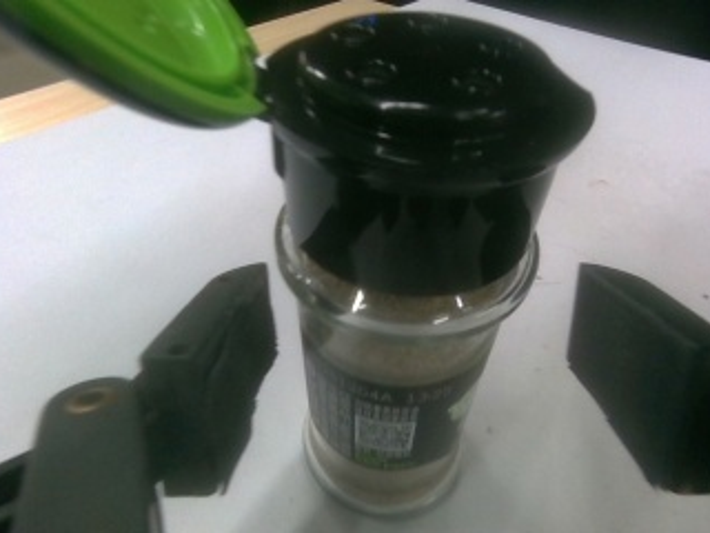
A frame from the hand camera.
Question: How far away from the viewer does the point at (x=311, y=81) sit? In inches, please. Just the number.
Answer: 2.2

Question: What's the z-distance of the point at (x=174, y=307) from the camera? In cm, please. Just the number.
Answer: 16.7

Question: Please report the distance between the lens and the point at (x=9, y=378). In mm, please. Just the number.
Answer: 146

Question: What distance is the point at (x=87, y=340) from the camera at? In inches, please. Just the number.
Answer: 6.1

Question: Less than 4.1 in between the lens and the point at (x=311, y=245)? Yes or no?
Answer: yes

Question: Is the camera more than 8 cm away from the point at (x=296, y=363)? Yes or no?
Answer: yes

